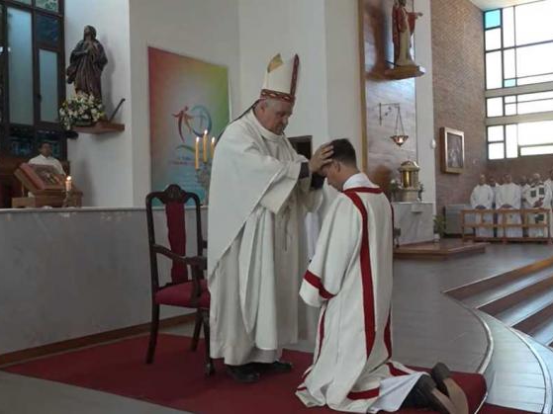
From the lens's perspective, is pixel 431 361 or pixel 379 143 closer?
pixel 431 361

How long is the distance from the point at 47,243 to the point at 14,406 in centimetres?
138

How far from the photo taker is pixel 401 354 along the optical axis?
3.84 meters

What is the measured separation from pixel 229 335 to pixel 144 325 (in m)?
1.77

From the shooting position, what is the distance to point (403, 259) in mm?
9924

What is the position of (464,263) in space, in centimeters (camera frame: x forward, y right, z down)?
(888, 285, 86)

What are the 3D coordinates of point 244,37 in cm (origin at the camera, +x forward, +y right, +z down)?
(1035, -55, -297)

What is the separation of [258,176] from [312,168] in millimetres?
309

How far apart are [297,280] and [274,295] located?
273 millimetres

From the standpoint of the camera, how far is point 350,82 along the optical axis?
1085cm

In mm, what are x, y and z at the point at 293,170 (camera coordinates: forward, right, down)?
(3007, 86, -186)

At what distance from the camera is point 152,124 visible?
8.62 metres

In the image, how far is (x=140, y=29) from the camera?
334 inches

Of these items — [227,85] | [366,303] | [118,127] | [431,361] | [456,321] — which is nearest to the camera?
[366,303]

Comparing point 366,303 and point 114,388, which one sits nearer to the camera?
point 366,303

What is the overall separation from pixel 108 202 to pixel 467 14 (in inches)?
526

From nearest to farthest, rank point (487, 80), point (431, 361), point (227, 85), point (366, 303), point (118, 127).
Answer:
point (366, 303), point (431, 361), point (118, 127), point (227, 85), point (487, 80)

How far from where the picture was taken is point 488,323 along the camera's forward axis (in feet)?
16.0

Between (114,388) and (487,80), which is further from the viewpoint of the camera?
(487,80)

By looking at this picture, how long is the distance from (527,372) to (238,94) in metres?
7.70

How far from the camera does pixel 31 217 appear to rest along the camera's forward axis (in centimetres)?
394

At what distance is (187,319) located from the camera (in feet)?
16.4

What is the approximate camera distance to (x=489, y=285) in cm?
701
